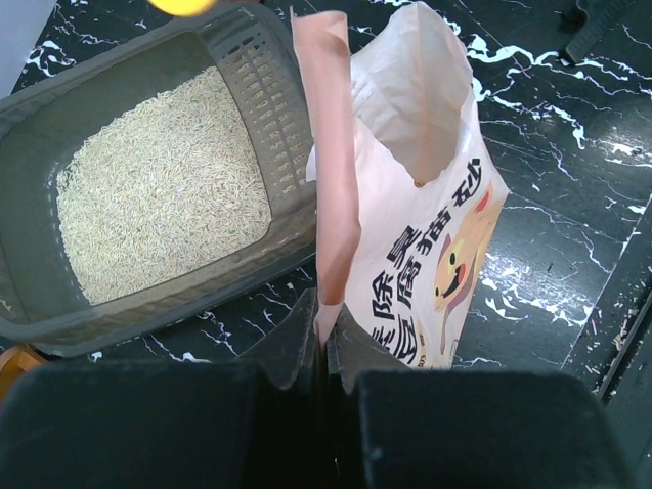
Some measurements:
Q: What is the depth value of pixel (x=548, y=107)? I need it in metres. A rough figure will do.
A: That's 0.38 m.
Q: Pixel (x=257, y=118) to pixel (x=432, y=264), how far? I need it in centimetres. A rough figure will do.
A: About 21 cm, straight-line.
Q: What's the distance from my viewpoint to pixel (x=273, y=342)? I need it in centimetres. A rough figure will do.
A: It's about 9 cm away.
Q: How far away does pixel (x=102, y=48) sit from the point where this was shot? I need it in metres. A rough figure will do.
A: The depth is 0.49 m.
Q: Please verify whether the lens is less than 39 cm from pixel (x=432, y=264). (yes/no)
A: Yes.
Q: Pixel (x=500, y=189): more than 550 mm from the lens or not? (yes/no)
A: No.
